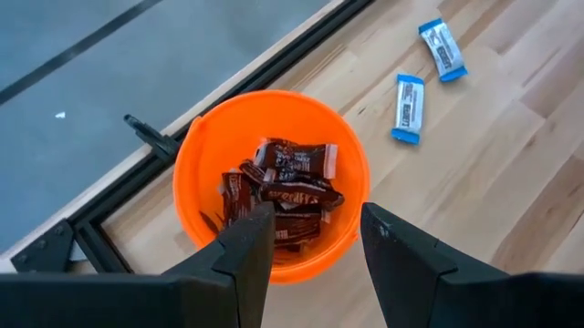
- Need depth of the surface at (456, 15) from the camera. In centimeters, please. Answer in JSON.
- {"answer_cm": 41.9}
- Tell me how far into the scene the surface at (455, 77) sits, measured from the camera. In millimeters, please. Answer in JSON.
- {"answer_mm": 374}
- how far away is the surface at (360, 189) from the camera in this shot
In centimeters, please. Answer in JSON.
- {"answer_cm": 22.5}
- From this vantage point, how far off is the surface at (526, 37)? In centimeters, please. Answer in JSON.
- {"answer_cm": 40.4}
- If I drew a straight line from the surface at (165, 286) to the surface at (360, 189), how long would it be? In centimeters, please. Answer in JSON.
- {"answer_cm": 20.1}
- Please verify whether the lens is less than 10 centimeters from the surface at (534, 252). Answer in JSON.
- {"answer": false}
